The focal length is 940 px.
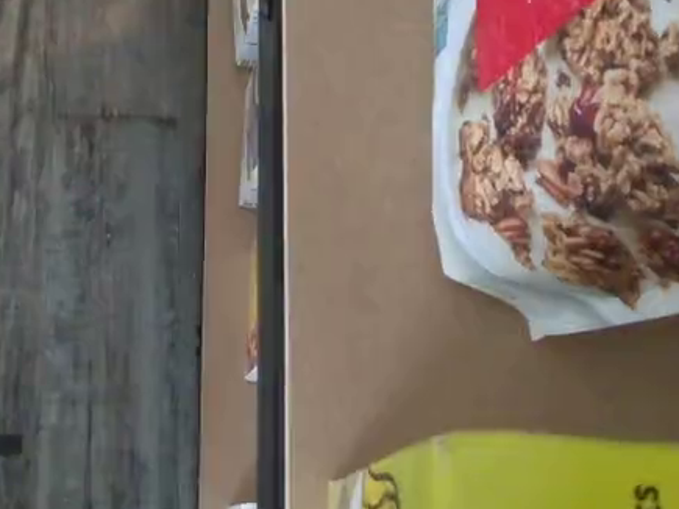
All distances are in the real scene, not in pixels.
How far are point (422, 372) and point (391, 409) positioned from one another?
0.048 ft

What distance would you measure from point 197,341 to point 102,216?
0.171 m

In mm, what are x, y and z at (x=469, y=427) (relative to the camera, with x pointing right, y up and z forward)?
(38, -50, 273)

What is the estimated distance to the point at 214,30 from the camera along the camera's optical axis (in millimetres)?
1021

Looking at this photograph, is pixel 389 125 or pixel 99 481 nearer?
pixel 389 125

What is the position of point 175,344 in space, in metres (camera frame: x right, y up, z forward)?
(-0.173, -0.094, 0.990)

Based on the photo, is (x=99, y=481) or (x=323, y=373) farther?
(x=99, y=481)

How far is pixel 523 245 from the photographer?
0.247 meters

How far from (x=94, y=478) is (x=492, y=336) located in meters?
0.745

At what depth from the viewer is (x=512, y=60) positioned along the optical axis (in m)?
0.238

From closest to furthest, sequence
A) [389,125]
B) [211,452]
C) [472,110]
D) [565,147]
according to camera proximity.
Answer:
1. [565,147]
2. [472,110]
3. [389,125]
4. [211,452]

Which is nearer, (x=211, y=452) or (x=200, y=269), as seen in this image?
(x=211, y=452)

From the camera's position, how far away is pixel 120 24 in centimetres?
108.0

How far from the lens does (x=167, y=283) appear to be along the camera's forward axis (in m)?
1.006

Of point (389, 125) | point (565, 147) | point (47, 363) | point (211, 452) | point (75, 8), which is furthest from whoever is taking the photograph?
point (75, 8)

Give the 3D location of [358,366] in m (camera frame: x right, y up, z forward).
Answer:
(0.005, -0.032, 0.272)

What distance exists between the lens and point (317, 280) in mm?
277

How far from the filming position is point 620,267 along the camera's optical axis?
0.227 m

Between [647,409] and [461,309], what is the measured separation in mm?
63

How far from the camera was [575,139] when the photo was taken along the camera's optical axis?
21.6 cm

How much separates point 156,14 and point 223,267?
33.7 cm

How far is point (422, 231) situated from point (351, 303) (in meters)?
0.032

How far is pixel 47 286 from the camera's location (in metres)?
0.982
